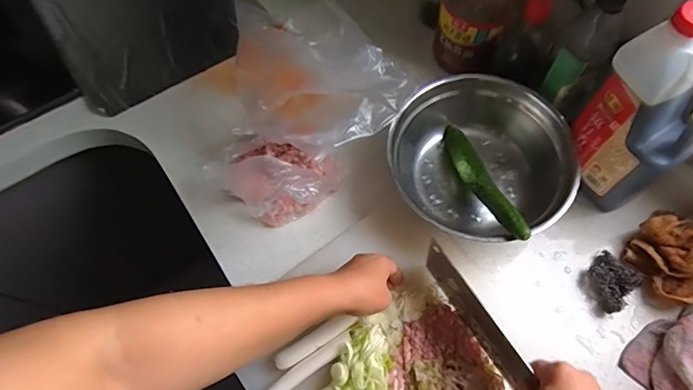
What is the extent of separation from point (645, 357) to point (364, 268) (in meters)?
0.39

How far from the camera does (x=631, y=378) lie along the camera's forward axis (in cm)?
51.1

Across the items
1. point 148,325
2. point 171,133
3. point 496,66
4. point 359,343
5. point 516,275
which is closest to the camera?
point 148,325

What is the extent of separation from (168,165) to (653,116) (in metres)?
0.67

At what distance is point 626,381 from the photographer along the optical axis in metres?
0.51

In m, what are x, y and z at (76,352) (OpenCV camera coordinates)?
(-0.175, 0.103, 0.292)

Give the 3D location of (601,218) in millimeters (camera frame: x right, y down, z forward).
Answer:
(371, 35, 604)

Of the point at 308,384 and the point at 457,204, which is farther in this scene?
the point at 457,204

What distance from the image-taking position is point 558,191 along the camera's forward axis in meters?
0.55

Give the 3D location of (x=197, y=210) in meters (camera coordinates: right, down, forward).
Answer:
(-0.215, 0.025, 0.649)

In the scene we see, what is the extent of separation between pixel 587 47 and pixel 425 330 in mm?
407

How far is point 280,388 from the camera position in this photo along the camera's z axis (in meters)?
0.51

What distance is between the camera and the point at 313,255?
60.2 centimetres

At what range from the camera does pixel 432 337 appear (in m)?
0.52

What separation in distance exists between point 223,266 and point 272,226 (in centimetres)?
8.7

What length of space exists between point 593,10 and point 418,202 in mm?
325

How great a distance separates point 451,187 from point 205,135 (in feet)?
1.29

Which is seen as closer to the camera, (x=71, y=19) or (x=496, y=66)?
(x=496, y=66)

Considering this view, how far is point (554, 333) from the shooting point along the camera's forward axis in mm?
542

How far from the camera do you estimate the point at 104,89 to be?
0.78 meters

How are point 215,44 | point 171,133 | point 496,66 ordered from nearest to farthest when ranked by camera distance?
point 496,66 < point 171,133 < point 215,44

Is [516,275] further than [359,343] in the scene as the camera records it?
Yes

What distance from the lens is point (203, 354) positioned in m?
0.35
